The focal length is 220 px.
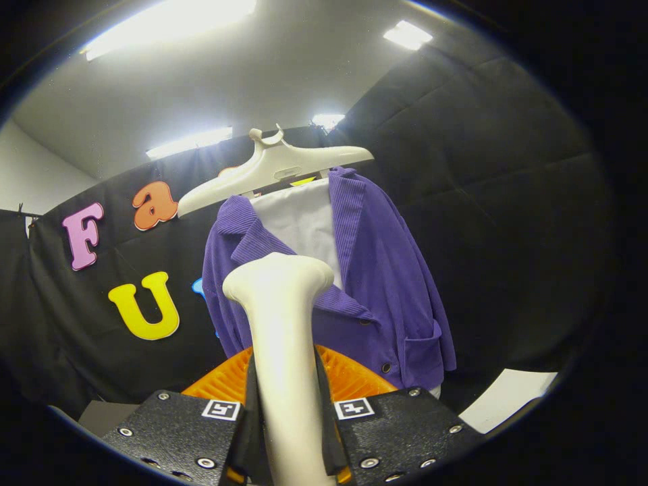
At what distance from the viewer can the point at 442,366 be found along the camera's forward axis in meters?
0.346

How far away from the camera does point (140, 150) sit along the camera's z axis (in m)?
1.864

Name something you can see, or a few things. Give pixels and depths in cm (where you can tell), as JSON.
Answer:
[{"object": "pale hanger", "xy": [274, 169]}, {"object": "white shirt", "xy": [302, 219], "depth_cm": 34.6}, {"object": "purple jacket", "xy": [362, 283], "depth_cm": 33.6}, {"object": "patch pocket", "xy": [422, 347], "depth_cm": 32.2}, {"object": "steamer", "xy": [281, 337], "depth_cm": 11.3}, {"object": "buttons", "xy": [385, 368], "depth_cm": 31.1}]

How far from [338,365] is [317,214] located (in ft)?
0.920

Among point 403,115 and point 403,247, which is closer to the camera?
point 403,247

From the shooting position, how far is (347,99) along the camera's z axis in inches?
101.85

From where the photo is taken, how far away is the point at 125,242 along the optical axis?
674 millimetres

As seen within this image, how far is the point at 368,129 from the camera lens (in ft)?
3.091

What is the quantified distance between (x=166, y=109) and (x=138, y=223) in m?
1.891

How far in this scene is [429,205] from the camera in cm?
77.6

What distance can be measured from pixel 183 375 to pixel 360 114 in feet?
5.378

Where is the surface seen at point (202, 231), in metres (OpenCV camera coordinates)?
(-0.504, -0.059, 0.828)

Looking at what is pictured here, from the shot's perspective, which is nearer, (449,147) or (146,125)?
(449,147)

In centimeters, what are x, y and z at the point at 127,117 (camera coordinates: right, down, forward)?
(-186.1, -154.0, 116.3)

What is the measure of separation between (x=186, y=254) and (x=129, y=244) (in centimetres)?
29.1

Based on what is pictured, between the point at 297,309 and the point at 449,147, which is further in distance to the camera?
the point at 449,147

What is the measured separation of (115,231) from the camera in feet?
2.136

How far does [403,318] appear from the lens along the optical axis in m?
0.336
